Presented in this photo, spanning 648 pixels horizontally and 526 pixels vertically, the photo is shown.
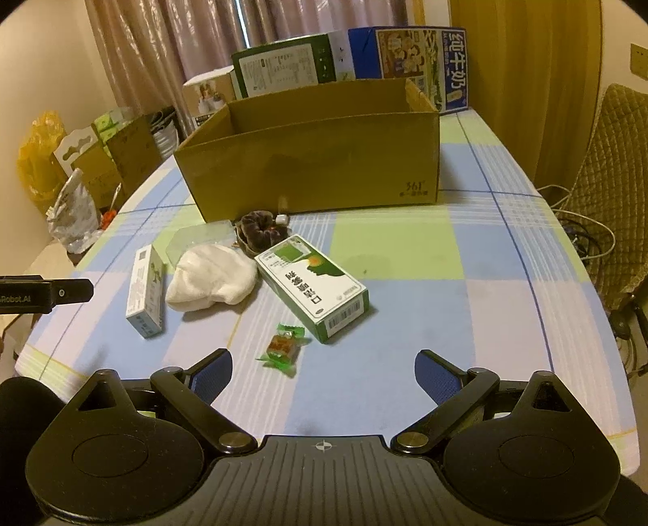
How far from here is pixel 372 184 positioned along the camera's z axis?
0.363 m

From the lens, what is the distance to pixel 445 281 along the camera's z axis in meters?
0.288

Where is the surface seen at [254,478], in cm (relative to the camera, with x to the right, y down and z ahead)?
(-1.3, 3.6, 4.5)

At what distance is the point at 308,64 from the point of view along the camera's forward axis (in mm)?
471

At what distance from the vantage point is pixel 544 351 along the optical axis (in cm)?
21.1

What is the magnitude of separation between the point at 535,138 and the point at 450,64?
384 millimetres

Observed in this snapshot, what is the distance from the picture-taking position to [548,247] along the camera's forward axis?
0.955 ft

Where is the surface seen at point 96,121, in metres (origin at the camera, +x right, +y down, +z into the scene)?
(-1.200, -0.835, 1.100)

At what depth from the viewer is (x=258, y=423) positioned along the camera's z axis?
218 mm

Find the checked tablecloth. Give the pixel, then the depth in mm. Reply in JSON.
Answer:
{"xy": [405, 324], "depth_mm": 262}

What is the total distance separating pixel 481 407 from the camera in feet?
0.231

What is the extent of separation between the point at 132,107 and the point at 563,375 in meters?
2.336

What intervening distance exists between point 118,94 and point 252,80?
1.697 metres

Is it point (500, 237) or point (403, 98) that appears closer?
point (500, 237)

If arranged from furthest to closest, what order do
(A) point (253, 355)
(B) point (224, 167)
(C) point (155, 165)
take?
1. (C) point (155, 165)
2. (B) point (224, 167)
3. (A) point (253, 355)

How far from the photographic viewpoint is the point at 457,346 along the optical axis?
23.6cm

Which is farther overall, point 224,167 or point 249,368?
point 224,167

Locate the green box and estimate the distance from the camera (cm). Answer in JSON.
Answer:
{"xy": [312, 285], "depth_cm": 26.9}

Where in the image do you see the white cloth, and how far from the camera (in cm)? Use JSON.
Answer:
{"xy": [211, 279], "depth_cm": 29.1}

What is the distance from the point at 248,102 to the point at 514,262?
49.6 centimetres

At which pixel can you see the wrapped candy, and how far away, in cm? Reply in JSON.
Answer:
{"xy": [284, 348], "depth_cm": 24.9}
